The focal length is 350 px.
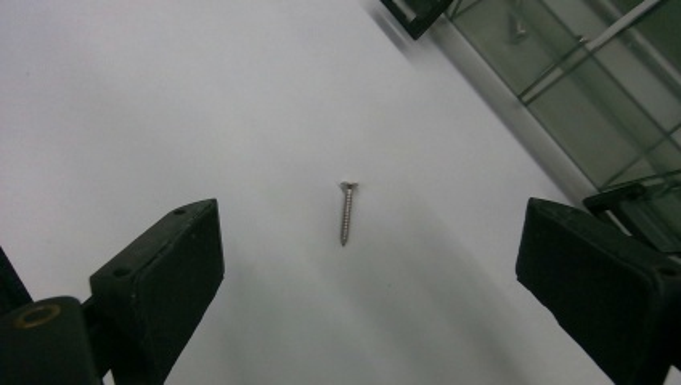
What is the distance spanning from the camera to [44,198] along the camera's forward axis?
0.139 m

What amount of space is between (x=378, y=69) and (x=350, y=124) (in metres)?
0.027

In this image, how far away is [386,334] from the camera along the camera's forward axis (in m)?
0.131

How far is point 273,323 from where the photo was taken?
5.19 inches

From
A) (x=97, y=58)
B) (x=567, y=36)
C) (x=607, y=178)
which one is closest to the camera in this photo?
(x=567, y=36)

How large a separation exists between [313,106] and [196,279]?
0.293 feet

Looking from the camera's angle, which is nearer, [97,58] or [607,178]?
[607,178]

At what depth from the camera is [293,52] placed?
0.150 meters

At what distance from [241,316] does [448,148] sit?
0.105 metres

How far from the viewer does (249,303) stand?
13.3 centimetres

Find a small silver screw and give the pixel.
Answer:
(346,212)

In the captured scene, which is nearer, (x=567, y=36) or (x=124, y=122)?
(x=567, y=36)

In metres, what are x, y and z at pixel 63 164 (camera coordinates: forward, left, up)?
(0.141, 0.113, 0.011)

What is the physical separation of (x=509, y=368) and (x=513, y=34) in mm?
123

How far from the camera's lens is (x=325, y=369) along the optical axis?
0.424 ft

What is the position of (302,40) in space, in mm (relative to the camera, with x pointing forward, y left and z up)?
(151, 16, 65)

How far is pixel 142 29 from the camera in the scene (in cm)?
15.1

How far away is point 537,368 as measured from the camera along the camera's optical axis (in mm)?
130
